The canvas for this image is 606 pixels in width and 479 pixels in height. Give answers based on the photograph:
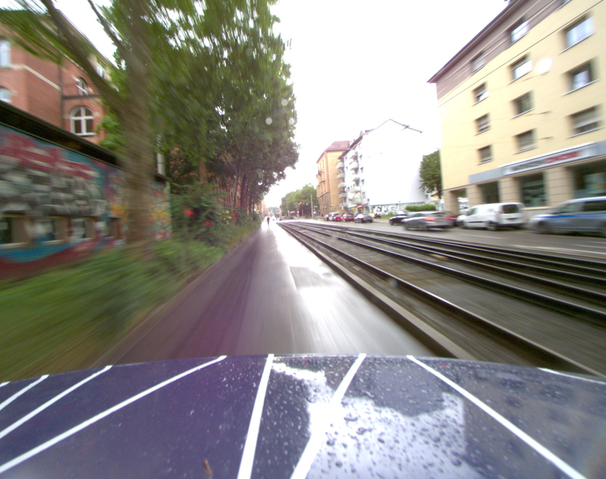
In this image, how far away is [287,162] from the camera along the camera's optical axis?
87.4 feet

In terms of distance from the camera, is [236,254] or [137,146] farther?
[236,254]

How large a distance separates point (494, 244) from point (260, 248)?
10560 mm

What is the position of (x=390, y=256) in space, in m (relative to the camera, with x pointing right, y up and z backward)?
(3.01, -0.58, -10.12)

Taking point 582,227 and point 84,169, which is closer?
point 84,169

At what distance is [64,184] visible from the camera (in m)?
7.77

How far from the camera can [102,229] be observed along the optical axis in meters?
9.66

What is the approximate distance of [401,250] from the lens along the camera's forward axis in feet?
37.4

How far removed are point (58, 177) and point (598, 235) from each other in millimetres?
21815

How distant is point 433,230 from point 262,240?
38.5 ft

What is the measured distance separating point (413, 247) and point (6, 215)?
13082 millimetres

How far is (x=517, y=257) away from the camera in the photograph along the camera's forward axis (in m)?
8.84

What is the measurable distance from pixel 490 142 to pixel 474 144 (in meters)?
1.89

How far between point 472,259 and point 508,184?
63.7 feet

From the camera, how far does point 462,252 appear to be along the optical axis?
10.4 m

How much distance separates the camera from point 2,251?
6021mm

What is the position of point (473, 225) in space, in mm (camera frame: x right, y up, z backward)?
(11861, 1110, -20773)

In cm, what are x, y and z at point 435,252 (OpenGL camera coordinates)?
(455, -42, -1022)

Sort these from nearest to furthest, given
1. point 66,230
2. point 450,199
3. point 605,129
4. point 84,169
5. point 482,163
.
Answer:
point 66,230 < point 84,169 < point 605,129 < point 482,163 < point 450,199

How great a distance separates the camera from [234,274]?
26.3 ft

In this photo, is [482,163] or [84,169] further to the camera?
[482,163]

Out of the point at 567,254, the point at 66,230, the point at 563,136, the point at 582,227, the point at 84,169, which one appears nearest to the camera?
the point at 66,230

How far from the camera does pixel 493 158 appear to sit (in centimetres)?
2478
